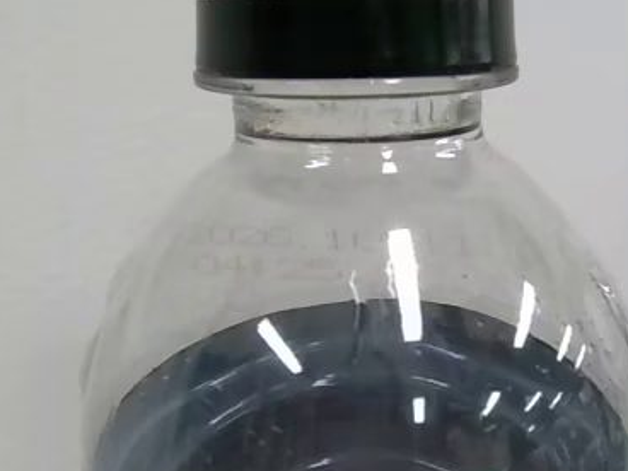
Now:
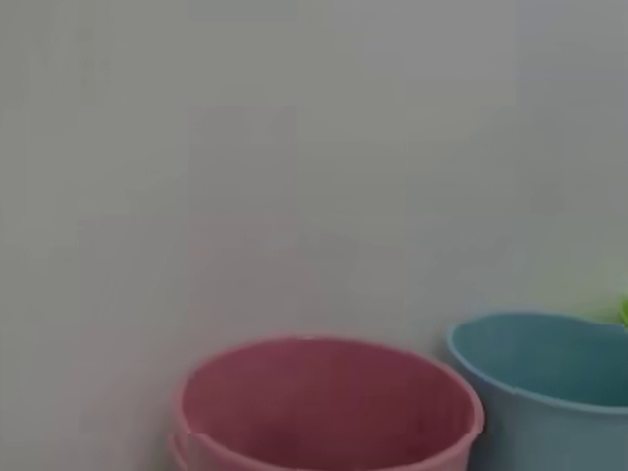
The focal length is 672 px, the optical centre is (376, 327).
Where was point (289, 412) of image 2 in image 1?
out of view
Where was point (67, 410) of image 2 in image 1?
out of view
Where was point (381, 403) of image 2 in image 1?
out of view
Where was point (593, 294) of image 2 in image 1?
out of view
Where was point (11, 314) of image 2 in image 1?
out of view
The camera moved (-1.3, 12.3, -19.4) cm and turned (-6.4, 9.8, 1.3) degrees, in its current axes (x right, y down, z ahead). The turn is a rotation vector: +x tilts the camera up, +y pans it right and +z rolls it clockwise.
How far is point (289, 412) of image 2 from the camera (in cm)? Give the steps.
In image 1: out of view, so can't triangulate
Depth ≈ 44.1 cm
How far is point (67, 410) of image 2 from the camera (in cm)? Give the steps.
In image 1: out of view, so can't triangulate
Depth ≈ 40.0 cm
